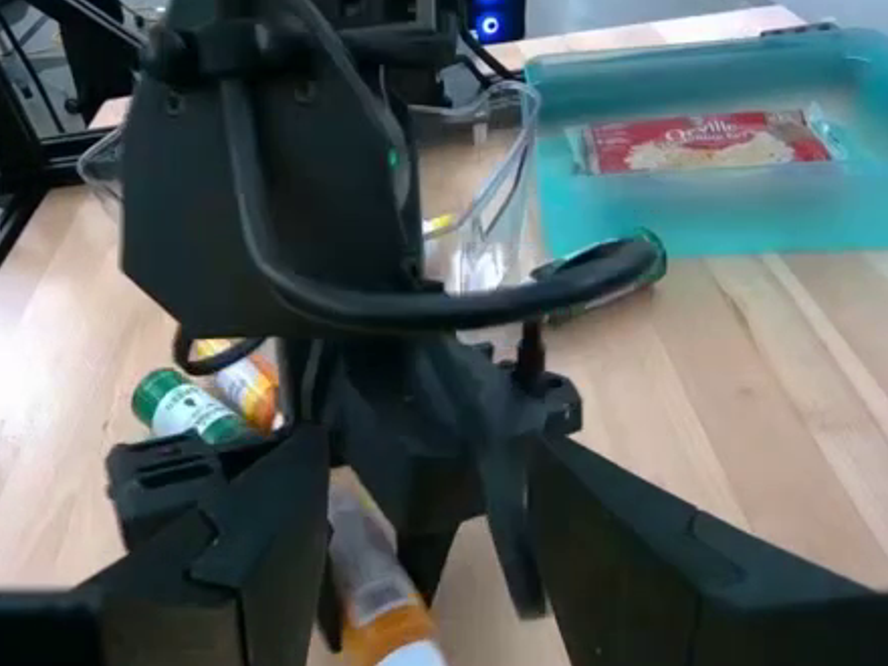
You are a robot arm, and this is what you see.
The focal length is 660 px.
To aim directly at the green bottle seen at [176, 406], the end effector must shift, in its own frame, down.
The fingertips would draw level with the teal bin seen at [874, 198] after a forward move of 29 centimetres.
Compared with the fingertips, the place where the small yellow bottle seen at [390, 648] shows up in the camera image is lower.
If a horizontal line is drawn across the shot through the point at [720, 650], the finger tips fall above it.
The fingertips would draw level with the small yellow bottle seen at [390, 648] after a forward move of 10 centimetres.
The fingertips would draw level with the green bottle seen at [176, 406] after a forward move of 22 centimetres.
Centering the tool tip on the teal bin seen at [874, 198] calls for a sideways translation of 28 centimetres to the right.
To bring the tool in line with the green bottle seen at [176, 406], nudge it left.
